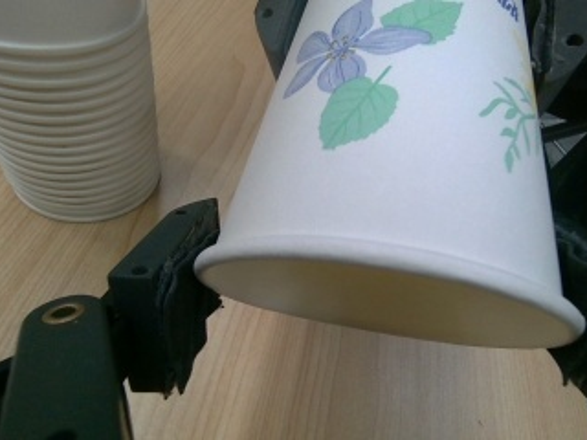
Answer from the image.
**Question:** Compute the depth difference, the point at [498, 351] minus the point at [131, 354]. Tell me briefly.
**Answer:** About 0.132 meters.

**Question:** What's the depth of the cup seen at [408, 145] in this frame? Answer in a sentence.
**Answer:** The cup seen at [408, 145] sits about 0.058 meters away.

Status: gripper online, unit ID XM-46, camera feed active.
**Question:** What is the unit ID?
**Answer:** XM-46

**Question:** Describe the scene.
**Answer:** A dark gripper is around an upside-down white paper cup printed with purple flowers and green leaves. Behind it, a stack of plain off-white cups or containers stands on a light wood-grain surface.

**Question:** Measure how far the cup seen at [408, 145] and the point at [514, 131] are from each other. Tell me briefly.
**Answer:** 0.020 meters or so.

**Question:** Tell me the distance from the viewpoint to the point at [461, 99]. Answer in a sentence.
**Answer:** I'd say 0.061 meters.

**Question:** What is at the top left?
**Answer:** It is a stack of nested, plain off-white cups or containers.

